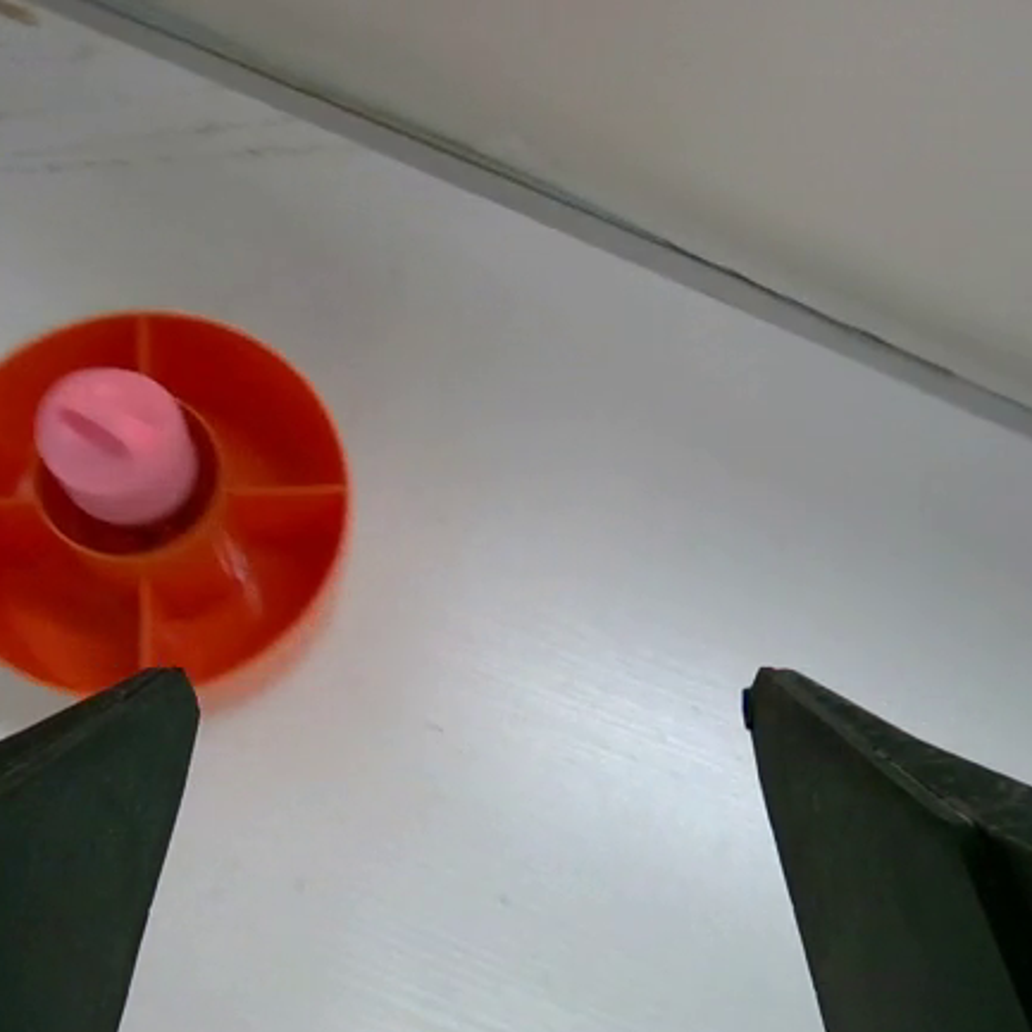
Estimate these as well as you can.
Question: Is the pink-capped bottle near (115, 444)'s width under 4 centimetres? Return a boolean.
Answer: false

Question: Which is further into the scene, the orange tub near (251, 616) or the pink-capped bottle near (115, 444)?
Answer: the orange tub

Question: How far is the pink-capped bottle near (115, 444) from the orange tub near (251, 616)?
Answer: around 11.0 centimetres

